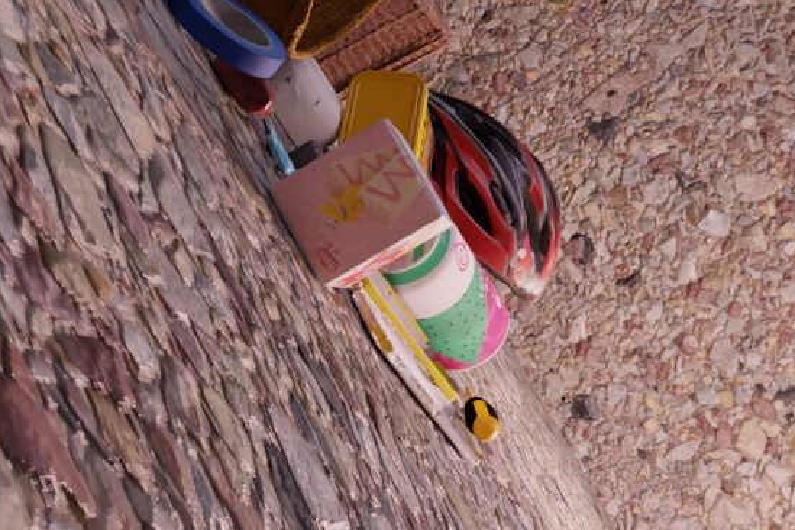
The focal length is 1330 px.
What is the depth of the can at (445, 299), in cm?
117.0
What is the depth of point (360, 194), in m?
0.875
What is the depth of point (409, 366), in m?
1.036
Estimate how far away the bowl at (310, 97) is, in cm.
122.8
